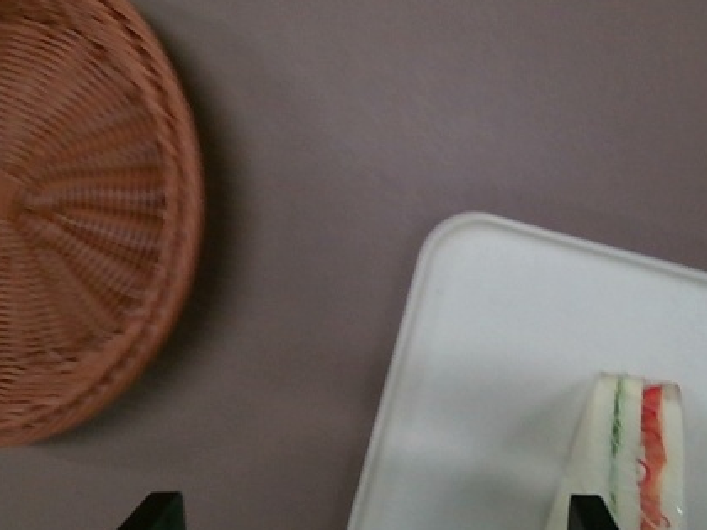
the basket at pixel [12, 207] observed depth (centimeters)	40.5
fingers to the sandwich at pixel [625, 492] forward along the gripper's axis (centimeters)	16.9
planar fingertip move to the basket at pixel [12, 207] (centimeters)	left by 24.7, up by 6.4
